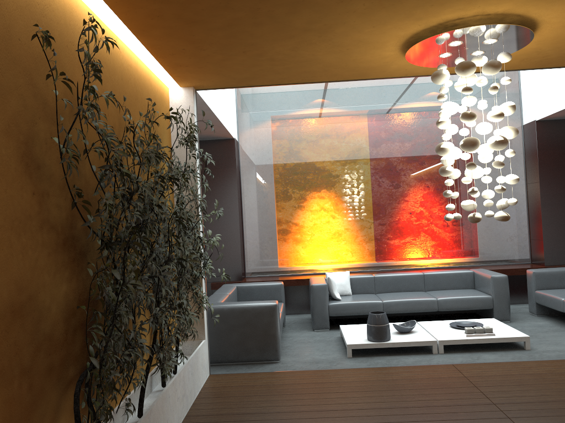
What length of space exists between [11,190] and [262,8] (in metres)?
2.00

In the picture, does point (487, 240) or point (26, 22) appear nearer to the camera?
point (26, 22)

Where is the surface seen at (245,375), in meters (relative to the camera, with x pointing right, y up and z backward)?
(-0.38, -1.68, -5.00)

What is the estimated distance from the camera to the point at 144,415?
3.05 metres

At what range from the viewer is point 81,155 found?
9.55ft

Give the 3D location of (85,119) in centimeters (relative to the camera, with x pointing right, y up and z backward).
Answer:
(-99, 46, -246)

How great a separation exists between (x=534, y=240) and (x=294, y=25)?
260 inches

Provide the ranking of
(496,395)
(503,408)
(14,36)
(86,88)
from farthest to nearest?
(496,395)
(503,408)
(86,88)
(14,36)

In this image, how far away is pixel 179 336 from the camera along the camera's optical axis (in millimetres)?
2808

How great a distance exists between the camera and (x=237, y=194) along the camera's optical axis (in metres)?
8.20

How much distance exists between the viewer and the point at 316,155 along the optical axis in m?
8.65

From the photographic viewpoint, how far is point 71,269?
270 centimetres

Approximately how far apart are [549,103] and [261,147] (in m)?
4.69

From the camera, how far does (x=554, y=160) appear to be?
803cm

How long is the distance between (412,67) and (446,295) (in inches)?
139

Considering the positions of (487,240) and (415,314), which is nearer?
(415,314)

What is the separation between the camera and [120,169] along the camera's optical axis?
8.69 ft

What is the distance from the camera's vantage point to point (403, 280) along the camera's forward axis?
24.5ft

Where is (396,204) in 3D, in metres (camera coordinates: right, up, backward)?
(2.01, 0.13, -8.58)

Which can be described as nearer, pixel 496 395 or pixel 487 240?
pixel 496 395

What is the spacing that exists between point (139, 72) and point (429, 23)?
2.36 m

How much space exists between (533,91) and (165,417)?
25.0 ft

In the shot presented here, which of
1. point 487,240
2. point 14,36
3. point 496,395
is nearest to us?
point 14,36
